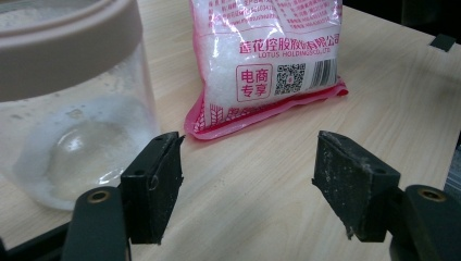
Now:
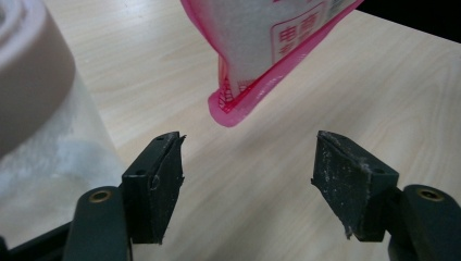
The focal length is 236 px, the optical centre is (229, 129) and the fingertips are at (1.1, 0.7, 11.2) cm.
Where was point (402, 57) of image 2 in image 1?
[378, 43]
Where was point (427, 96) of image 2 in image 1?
[396, 74]
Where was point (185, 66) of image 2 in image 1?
[186, 49]
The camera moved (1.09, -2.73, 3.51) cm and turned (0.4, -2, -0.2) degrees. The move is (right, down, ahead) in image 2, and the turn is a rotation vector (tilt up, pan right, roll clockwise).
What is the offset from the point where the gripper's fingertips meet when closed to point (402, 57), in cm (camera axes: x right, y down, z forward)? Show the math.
Same point in image 1: (378, 43)
Lens distortion: small
With the camera's turn undone = (378, 43) rotated by (-0.4, 2, 0.2) degrees = (390, 43)
Shift in y = 43 - 57 = -14 px
Pixels from centre = 43 - 129 = -86 px
Depth = (focal length * move down - pixels from centre * move ahead) / shift = (236 * (-2.73) - (-86) * 3.51) / (-14) = (-644.28 - (-301.86)) / (-14) = -342.42 / (-14) = 24.5 cm
Right of the camera ≈ 18.2 cm
Down from the camera ≈ -7.6 cm
Offset = (right, down, depth) - fingertips = (18.2, -7.6, 24.5) - (1.1, 0.7, 11.2) = (17.1, -8.3, 13.3) cm
Between the fingers? no
